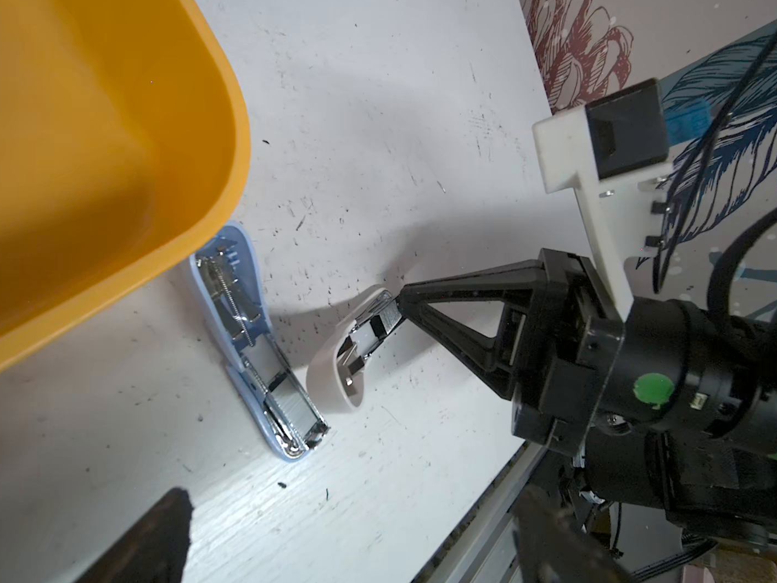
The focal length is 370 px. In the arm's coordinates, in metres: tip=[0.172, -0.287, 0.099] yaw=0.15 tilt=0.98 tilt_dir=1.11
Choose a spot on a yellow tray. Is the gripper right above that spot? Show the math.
Yellow tray: pixel (40, 130)
Going straight down, the gripper lands at: (212, 468)
Offset right in the picture ≈ -0.079 m
Offset up in the picture ≈ 0.119 m
Picture right, in the arm's axes = (cos(yaw), sin(yaw)) = (cos(0.15), sin(0.15)) = (0.989, 0.149)
Picture up, in the arm's axes = (-sin(yaw), cos(yaw)) = (-0.149, 0.989)
Move = offset right · picture right + offset up · picture up = -0.079 · (0.989, 0.149) + 0.119 · (-0.149, 0.989) = (-0.096, 0.106) m
New position = tip + move = (0.172, -0.287) + (-0.096, 0.106) = (0.076, -0.181) m
Length of the move = √((-0.096)² + 0.106²) = 0.143 m
Lined up (within 0.02 m)? 0.143 ≥ 0.02, so no
